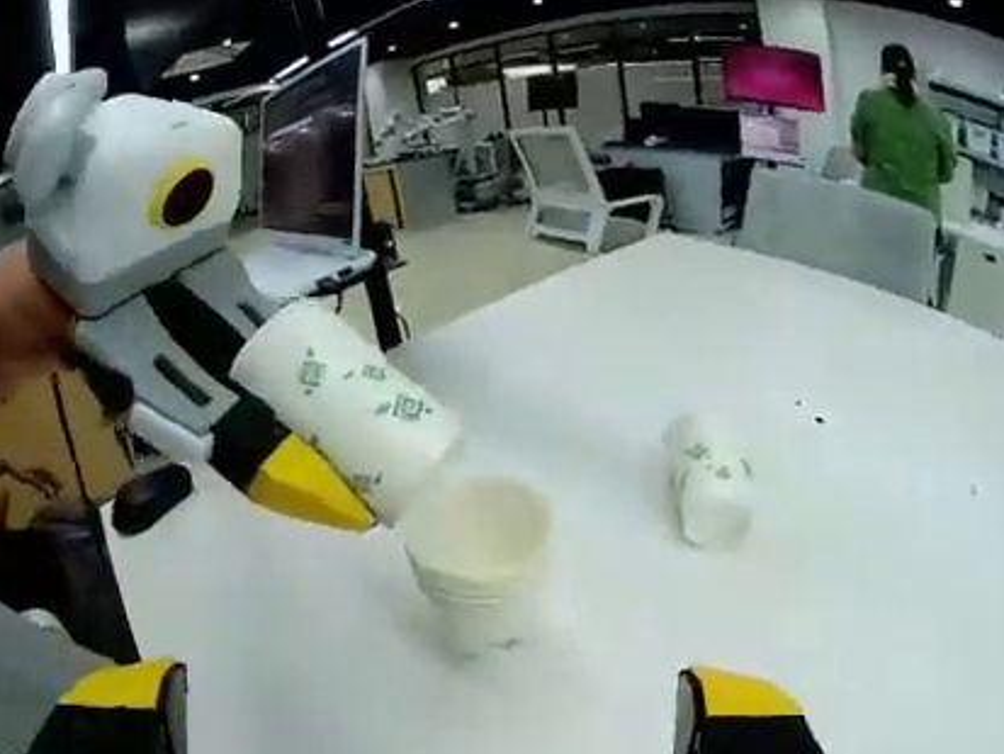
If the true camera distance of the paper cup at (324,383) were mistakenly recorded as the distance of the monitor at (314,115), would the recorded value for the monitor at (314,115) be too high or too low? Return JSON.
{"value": "too low"}

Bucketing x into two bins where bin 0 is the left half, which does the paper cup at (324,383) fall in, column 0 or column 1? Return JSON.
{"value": "column 0"}

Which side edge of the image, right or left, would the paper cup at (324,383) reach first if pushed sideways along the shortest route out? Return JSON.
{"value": "left"}

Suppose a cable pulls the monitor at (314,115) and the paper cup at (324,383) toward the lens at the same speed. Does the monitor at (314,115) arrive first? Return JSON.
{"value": "no"}

